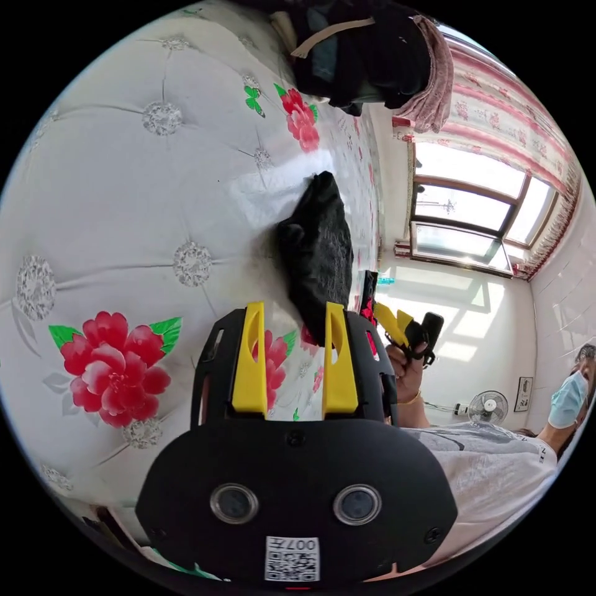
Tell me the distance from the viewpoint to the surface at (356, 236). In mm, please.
~763 millimeters.
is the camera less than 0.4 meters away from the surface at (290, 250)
Yes.
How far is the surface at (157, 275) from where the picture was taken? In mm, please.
~108 millimeters.
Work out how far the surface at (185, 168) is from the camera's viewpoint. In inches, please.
~4.1 inches.
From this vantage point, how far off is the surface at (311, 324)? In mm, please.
~339 millimeters.
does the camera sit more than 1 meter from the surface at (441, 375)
Yes.
